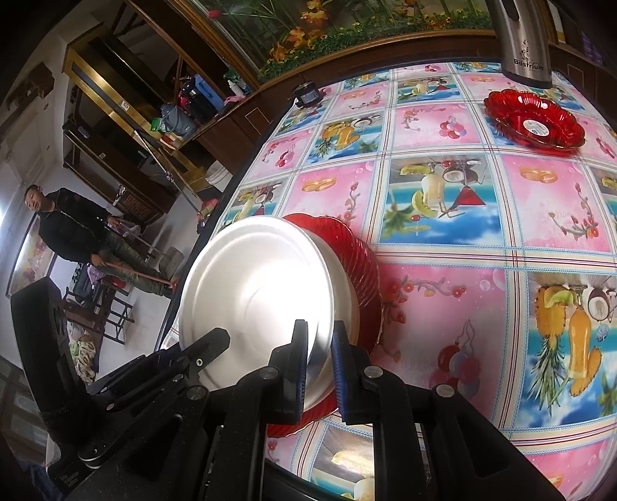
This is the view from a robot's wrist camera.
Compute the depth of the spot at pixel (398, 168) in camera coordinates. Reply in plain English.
Around 25.8 centimetres.
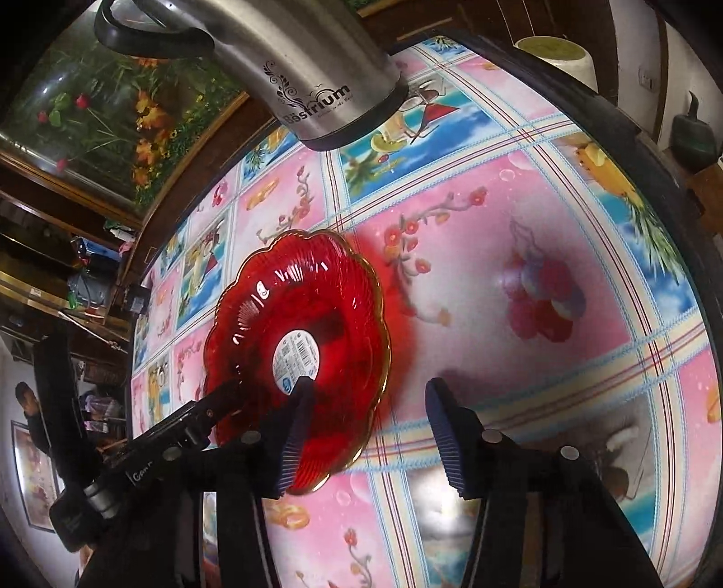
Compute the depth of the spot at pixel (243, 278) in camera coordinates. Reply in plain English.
Around 18.9 centimetres.
